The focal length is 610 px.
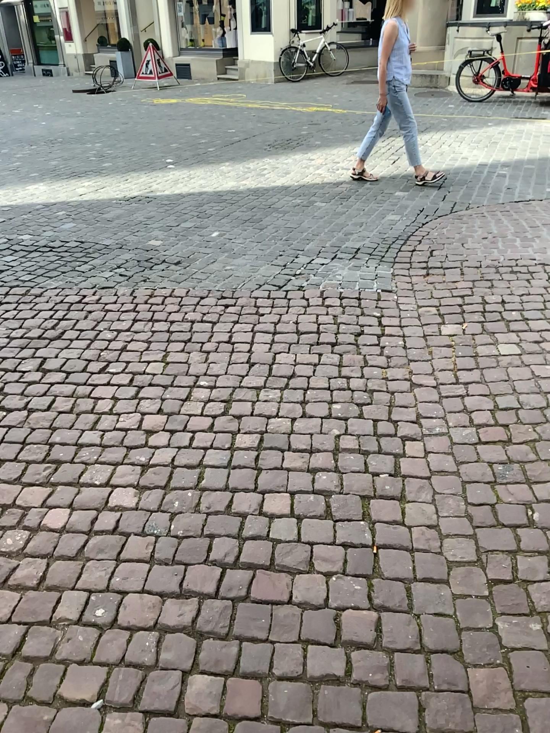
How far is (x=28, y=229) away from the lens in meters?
4.89

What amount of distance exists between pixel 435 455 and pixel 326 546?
24.6 inches

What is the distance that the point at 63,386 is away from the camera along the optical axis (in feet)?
9.19

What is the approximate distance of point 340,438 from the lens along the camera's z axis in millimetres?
2383

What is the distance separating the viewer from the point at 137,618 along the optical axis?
1.68 m

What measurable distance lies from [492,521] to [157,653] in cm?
110

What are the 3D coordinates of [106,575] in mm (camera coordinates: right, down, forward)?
(-501, 648, 1811)

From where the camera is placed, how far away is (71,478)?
7.31 ft

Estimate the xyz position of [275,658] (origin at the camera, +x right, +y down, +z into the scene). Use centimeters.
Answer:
(0, 77, 156)

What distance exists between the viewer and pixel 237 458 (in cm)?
230

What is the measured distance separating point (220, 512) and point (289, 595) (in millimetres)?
421

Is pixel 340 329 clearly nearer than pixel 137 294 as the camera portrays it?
Yes

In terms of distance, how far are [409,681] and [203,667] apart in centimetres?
52

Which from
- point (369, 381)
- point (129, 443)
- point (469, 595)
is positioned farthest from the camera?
point (369, 381)

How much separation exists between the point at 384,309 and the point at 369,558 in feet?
6.13

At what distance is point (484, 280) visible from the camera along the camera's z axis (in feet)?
12.1

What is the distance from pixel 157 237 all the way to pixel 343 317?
192 cm

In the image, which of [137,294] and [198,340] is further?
[137,294]

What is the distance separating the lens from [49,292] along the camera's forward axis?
3.83m

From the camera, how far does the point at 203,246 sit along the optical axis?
445 centimetres

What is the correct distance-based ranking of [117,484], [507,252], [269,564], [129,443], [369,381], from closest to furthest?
[269,564], [117,484], [129,443], [369,381], [507,252]

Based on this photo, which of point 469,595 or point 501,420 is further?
point 501,420

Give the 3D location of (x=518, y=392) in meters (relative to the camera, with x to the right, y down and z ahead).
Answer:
(1.04, 0.14, 2.57)
